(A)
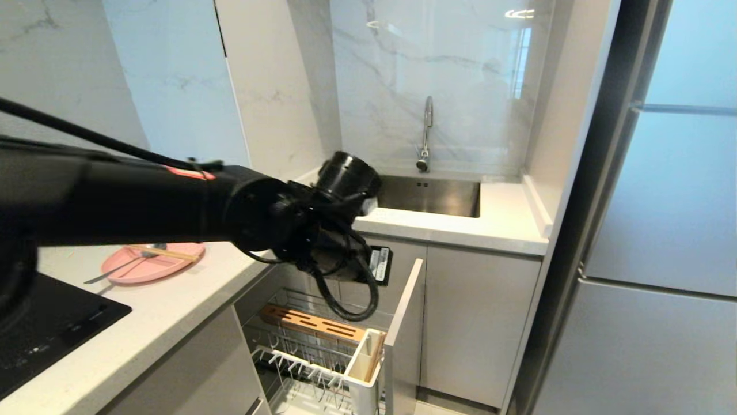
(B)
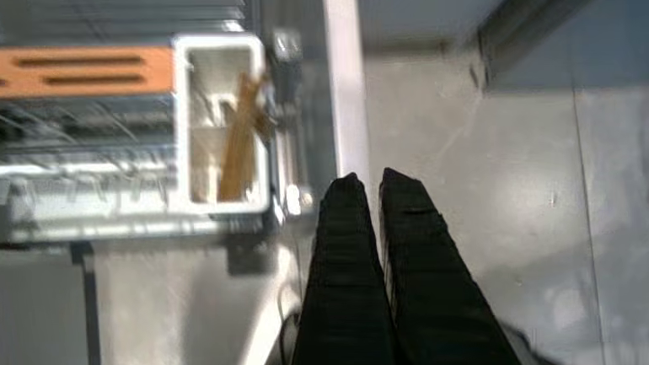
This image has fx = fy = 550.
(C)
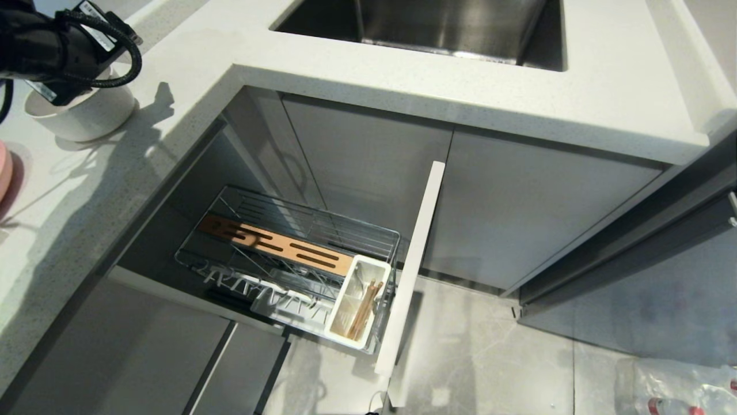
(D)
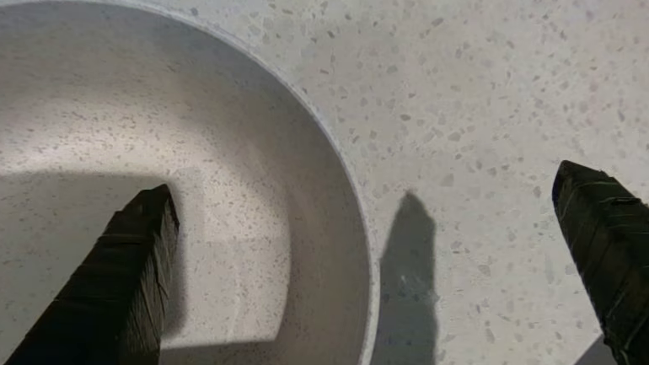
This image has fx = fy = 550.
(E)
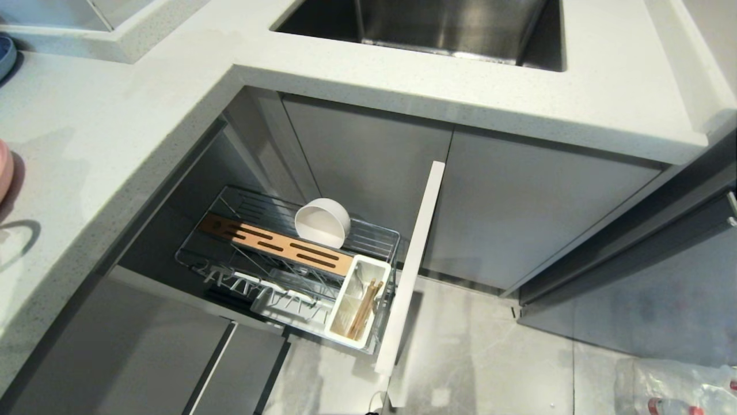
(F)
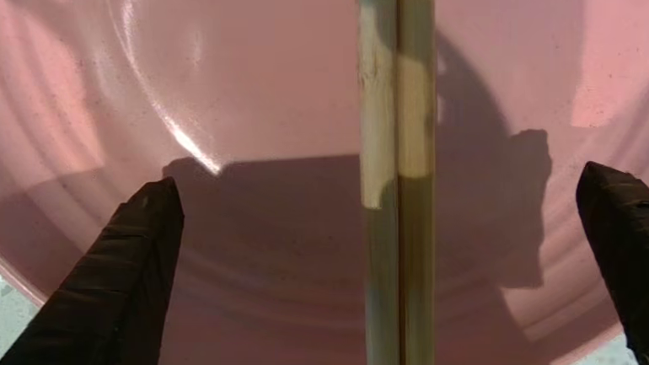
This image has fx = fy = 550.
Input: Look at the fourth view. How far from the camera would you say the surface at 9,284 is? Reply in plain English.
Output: Estimated at 6.1 inches.
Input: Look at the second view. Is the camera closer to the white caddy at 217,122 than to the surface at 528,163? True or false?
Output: True.
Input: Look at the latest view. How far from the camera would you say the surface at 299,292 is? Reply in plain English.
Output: About 5.5 inches.
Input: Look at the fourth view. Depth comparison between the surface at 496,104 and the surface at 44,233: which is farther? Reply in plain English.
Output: The surface at 496,104 is further.
